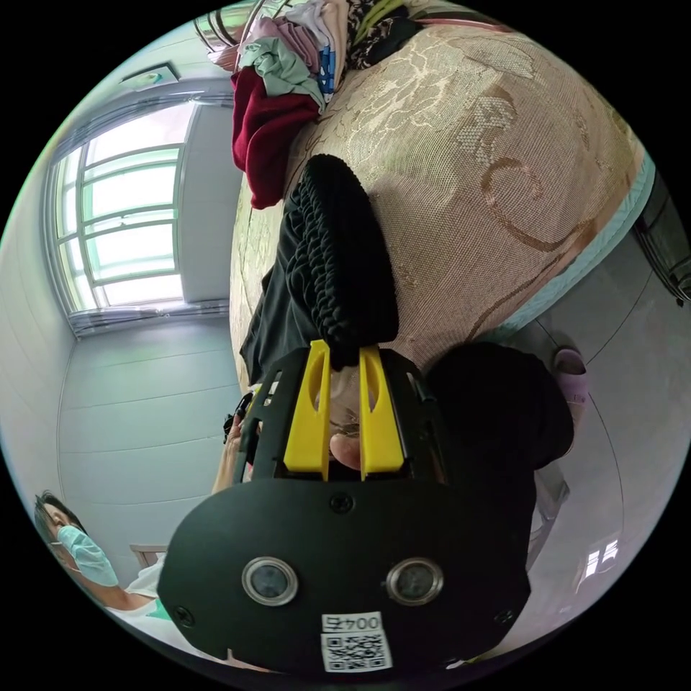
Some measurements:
How far is the spot at pixel (x=184, y=445) from the spot at pixel (x=402, y=273) (meters)?
Roughly 3.38 m.
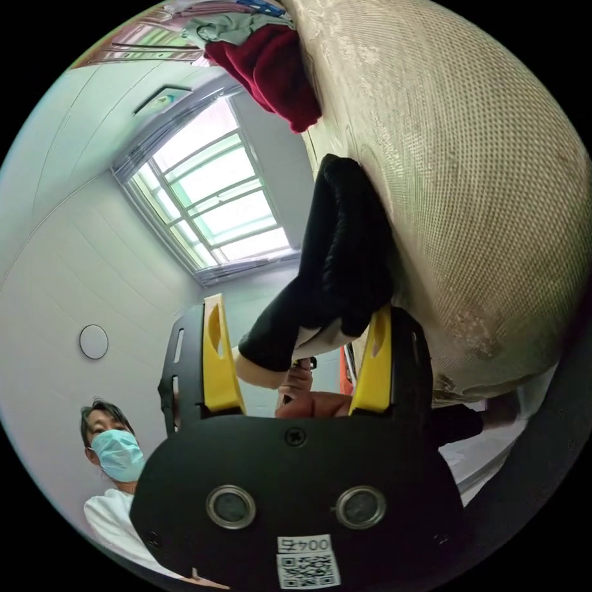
How far is the spot at pixel (x=284, y=271) from the spot at pixel (x=254, y=267) (meters)?
Roughly 0.71 m.
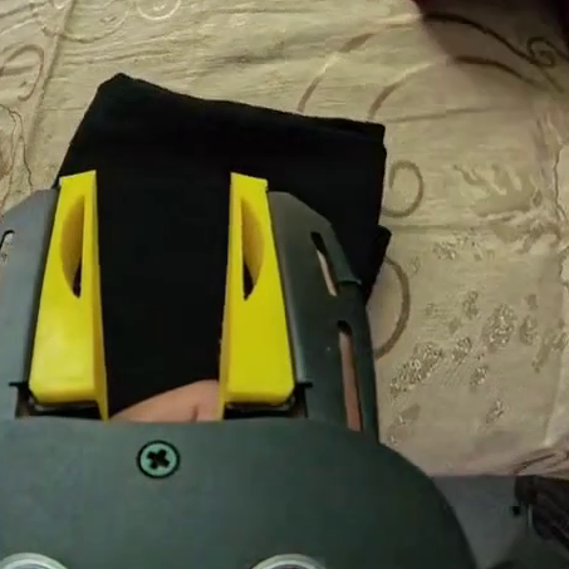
How far is the spot at pixel (x=445, y=335) from the spot at pixel (x=25, y=70) (meters)?
Roughly 0.78 m.
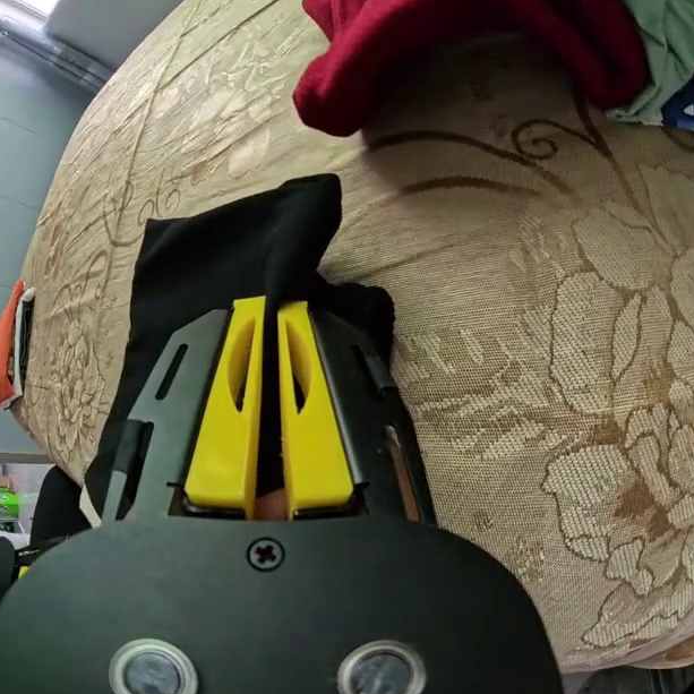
How far is the spot at pixel (x=54, y=420) from the spot at pixel (x=498, y=254) (meters)?
Roughly 0.99 m.
